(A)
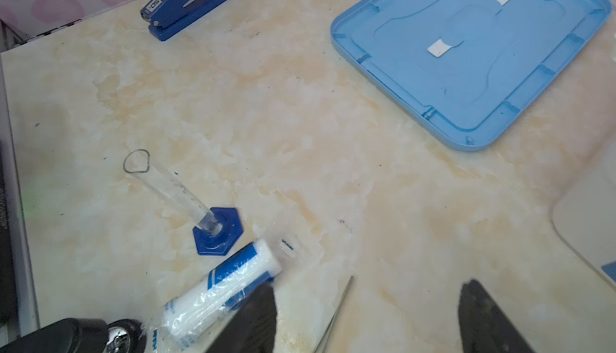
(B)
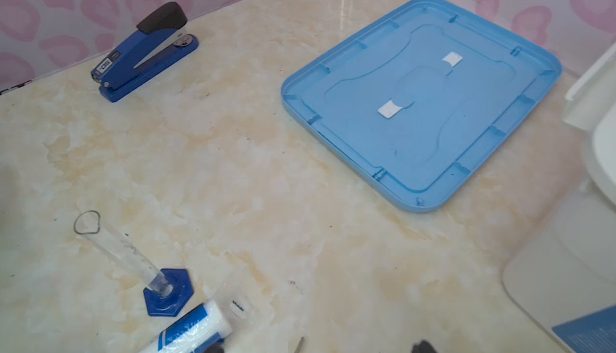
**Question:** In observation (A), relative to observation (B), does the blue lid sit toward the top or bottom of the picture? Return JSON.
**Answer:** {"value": "top"}

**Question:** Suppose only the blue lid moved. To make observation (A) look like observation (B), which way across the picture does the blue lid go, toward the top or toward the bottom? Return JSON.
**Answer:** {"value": "toward the bottom"}

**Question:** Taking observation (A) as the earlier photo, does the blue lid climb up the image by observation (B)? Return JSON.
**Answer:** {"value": "no"}

